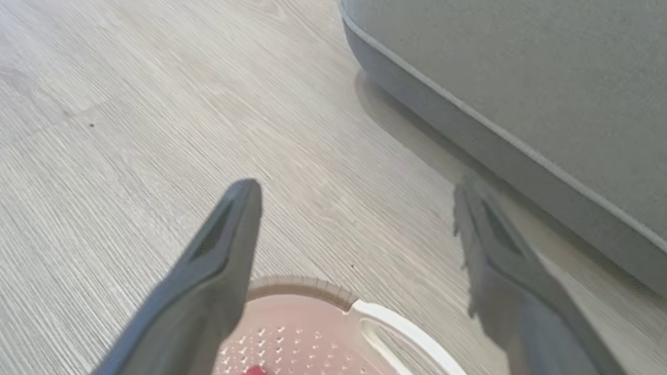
Could you estimate how far the spot at (442, 306) is from the camera? Measure in centimeters.
Answer: Approximately 50.4 cm.
What's the distance between the spot at (86, 111) and the spot at (288, 135)? Measure in centimeters.
Answer: Approximately 24.0 cm.
Given the spot at (130, 221) and the spot at (53, 92), return the one closer to the camera.
Answer: The spot at (130, 221).
Find the depth of the spot at (92, 174). Measure in centimeters.
Answer: Approximately 54.4 cm.
What's the z-distance of the spot at (288, 135) from the camera? Measure in centimeters.
Answer: Approximately 61.5 cm.
Say how far the spot at (443, 372) is from the spot at (92, 174). Measure in centimeters.
Answer: Approximately 43.0 cm.
Which one is closer up, the spot at (443, 372) or the spot at (86, 111)?
Answer: The spot at (443, 372).
